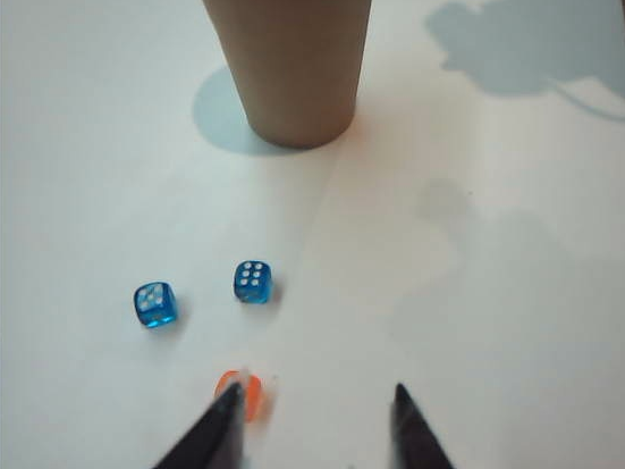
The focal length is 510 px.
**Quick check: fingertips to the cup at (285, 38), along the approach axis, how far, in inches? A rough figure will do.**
5 inches.

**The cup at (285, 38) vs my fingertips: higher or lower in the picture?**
Higher.

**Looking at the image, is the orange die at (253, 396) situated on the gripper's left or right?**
Left.

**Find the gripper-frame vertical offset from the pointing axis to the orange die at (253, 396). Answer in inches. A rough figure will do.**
Down 2 inches.

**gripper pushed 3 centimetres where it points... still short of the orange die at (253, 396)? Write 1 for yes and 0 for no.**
1

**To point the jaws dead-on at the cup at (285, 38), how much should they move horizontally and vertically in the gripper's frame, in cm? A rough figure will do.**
Left 2 centimetres, up 4 centimetres.

